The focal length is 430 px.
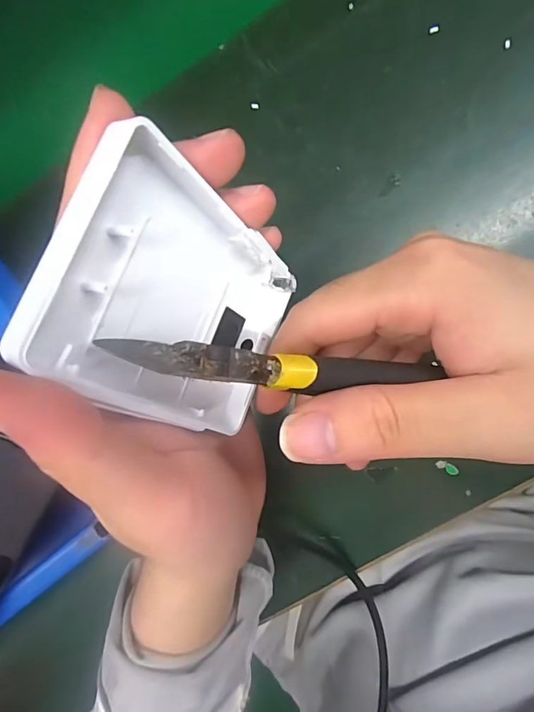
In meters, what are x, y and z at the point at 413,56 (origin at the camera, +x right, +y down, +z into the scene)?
(0.089, -0.182, 0.256)

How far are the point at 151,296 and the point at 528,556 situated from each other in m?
0.36

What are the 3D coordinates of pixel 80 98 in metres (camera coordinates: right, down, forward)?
(-0.531, -0.735, 1.197)

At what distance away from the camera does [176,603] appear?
0.560 feet

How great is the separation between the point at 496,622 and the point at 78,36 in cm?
146.1

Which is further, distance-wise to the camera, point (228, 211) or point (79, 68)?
point (79, 68)

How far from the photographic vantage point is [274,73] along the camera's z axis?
0.27 m

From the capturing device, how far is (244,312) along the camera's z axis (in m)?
0.16

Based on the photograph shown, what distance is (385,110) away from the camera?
10.23 inches

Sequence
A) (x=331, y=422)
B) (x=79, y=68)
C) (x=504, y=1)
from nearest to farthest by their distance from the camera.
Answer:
(x=331, y=422)
(x=504, y=1)
(x=79, y=68)

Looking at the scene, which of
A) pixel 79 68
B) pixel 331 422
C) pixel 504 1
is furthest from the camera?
pixel 79 68

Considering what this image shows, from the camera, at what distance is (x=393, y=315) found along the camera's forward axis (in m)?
0.12

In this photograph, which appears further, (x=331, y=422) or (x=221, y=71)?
(x=221, y=71)

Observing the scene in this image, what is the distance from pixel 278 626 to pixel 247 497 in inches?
15.05

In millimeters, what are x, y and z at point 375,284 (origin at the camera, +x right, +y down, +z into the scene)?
(32, -21, 125)

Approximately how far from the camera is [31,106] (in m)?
1.12

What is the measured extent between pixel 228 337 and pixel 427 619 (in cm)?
28.9

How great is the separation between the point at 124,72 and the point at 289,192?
123.8 centimetres

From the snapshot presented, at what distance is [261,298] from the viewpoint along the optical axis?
0.17 m

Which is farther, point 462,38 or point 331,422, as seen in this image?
point 462,38

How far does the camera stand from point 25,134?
111.8cm

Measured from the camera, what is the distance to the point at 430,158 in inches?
10.12

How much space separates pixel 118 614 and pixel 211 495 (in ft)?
0.40
